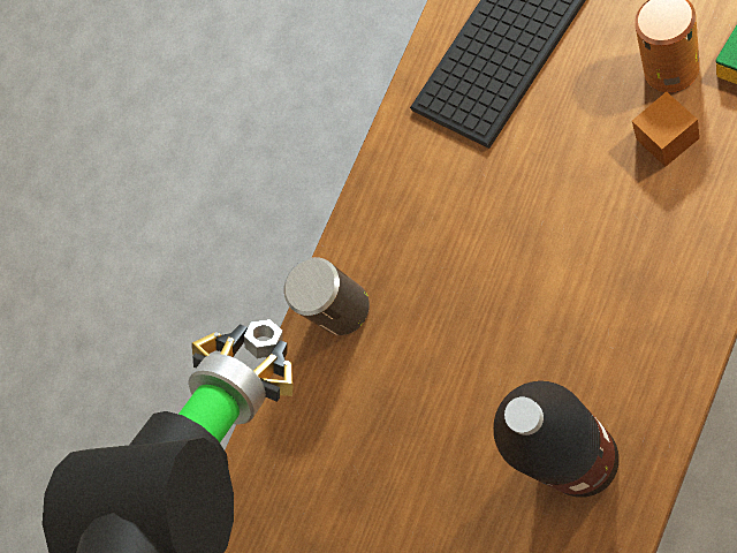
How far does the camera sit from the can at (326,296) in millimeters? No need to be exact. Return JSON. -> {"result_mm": 1106}
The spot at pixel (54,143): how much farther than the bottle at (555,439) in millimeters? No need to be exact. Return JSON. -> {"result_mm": 1591}
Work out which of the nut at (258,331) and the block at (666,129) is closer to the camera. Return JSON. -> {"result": "nut"}
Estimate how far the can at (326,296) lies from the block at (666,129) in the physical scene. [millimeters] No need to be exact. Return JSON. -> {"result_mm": 444}
